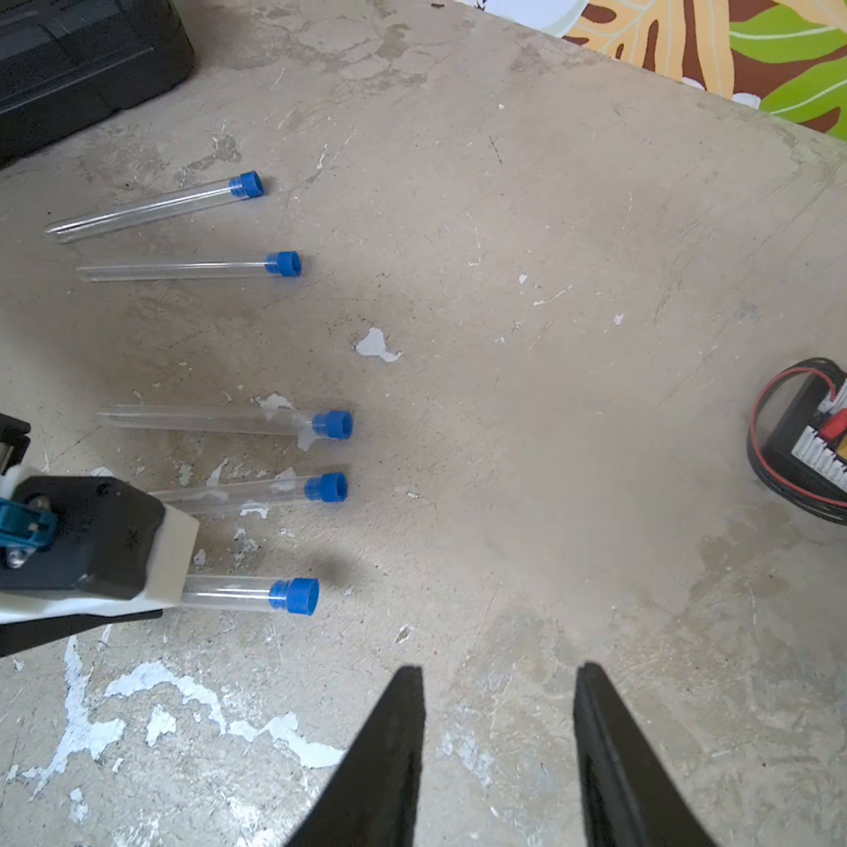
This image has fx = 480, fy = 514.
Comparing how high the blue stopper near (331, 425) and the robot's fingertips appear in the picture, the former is higher.
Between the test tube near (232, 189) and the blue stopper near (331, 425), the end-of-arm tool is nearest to the blue stopper.
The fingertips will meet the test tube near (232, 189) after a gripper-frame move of 203 mm to the left, 74 mm up and 331 mm forward.
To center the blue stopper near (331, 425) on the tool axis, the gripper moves 100 mm to the left and 41 mm down.
